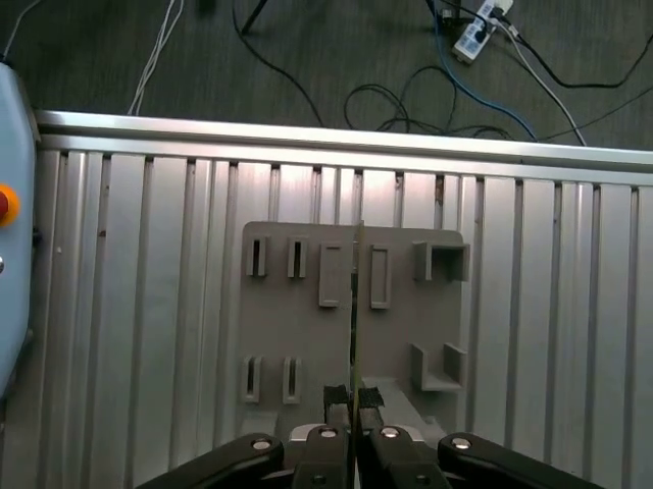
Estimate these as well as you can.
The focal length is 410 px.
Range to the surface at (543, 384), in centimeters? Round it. around 39cm
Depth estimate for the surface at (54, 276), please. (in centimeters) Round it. around 38cm
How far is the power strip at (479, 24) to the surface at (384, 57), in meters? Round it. around 0.31m
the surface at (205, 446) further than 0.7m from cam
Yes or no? no
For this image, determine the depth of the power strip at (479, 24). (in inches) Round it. around 49in
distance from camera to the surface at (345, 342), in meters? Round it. around 0.38m
